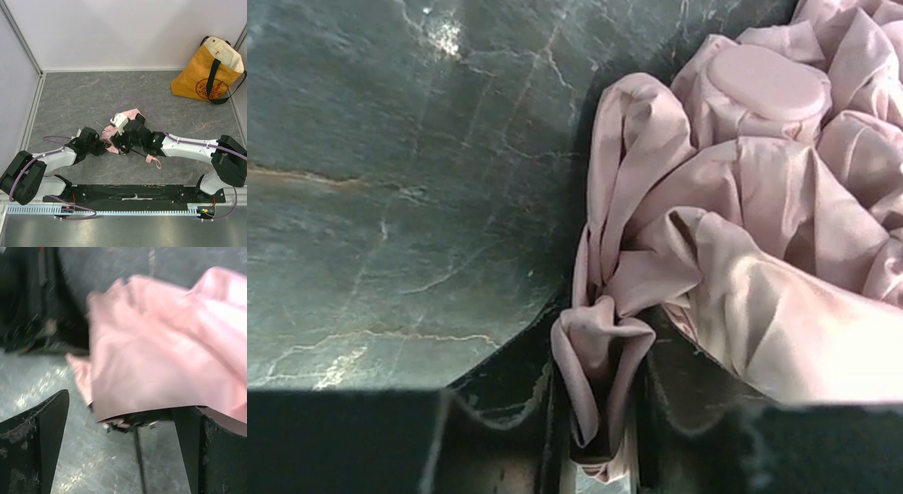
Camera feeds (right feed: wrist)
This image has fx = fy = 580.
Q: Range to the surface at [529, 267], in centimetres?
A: 13.4 cm.
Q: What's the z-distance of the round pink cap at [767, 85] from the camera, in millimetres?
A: 116 mm.
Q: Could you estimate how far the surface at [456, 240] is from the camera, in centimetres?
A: 11.3 cm.
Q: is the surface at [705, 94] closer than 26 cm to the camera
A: Yep.
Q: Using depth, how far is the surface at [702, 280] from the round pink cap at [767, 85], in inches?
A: 1.7 in.
